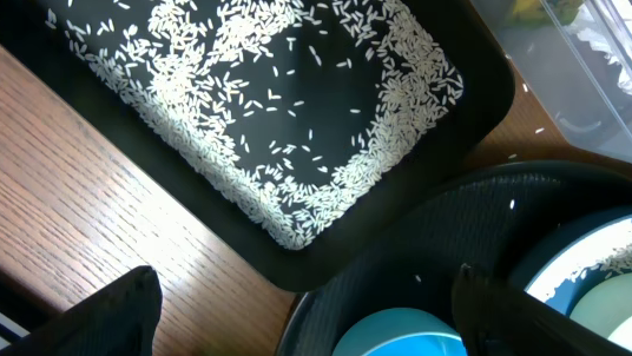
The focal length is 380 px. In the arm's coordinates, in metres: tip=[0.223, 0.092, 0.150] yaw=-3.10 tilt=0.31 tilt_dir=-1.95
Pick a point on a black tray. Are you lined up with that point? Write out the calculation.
Black tray: at (298, 270)
Going straight down, the gripper lands at: (276, 159)
Gap right in the image ≈ 0.013 m
Gap up in the image ≈ -0.069 m
Image right, in the arm's axes = (cos(yaw), sin(yaw)) = (cos(-3.10), sin(-3.10)) = (-0.999, -0.042)
Image up, in the arm's axes = (-sin(yaw), cos(yaw)) = (0.042, -0.999)
Move = gap right × image right + gap up × image up = 0.013 × (-0.999, -0.042) + (-0.069) × (0.042, -0.999) = (-0.016, 0.068) m
Goal = tip + move = (0.223, 0.092) + (-0.016, 0.068) = (0.207, 0.160) m
Length of the move = √((-0.016)² + 0.068²) = 0.070 m
Lined up (within 0.02 m)? 0.070 ≥ 0.02, so no
